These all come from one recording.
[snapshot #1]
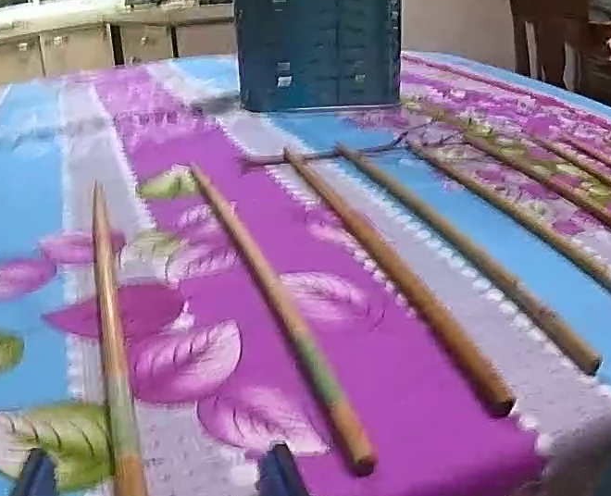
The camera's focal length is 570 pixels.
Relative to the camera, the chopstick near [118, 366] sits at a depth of 16 cm.
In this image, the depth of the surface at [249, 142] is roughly 39 cm.
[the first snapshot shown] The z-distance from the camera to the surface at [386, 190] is 31 cm.
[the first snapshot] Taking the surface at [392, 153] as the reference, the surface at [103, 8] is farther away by 266 cm.
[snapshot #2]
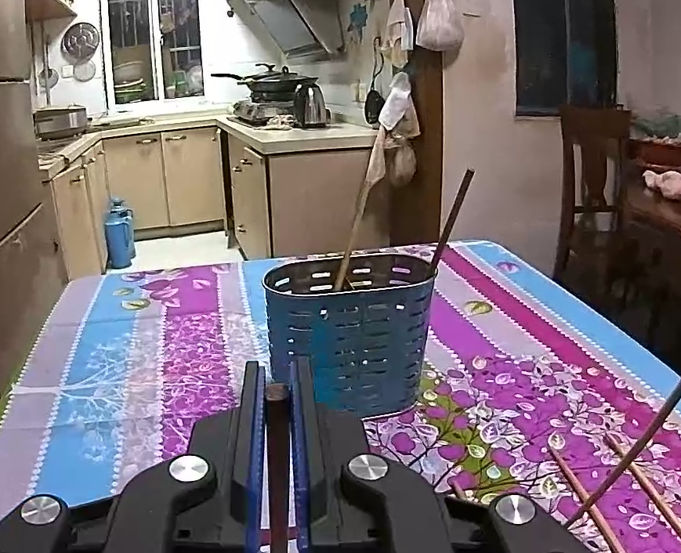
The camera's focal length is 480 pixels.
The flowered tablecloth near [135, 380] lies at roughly 49 cm from the camera.
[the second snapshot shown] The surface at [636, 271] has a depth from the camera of 162 cm.
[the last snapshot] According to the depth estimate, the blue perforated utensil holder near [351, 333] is 41 cm from the camera.
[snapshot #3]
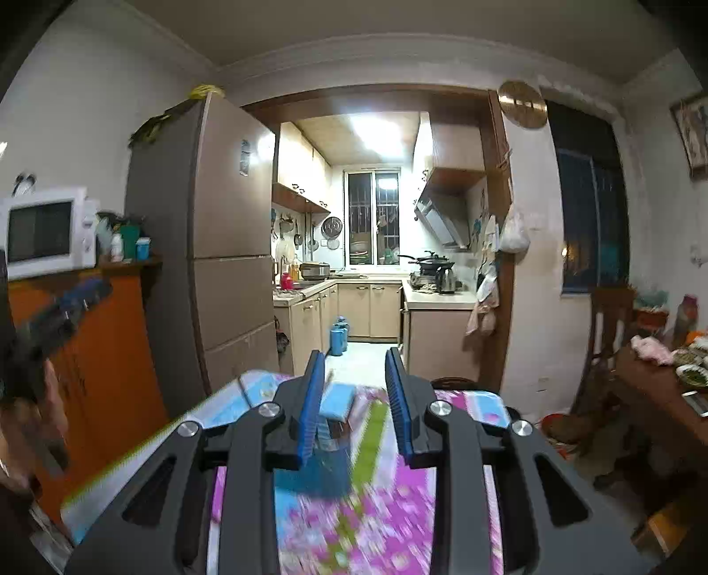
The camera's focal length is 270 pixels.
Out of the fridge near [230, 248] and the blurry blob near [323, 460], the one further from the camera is the fridge.
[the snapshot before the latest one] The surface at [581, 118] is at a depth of 183 cm.
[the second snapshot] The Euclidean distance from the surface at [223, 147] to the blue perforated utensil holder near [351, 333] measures 270 cm.
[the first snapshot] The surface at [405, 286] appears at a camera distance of 21 cm.
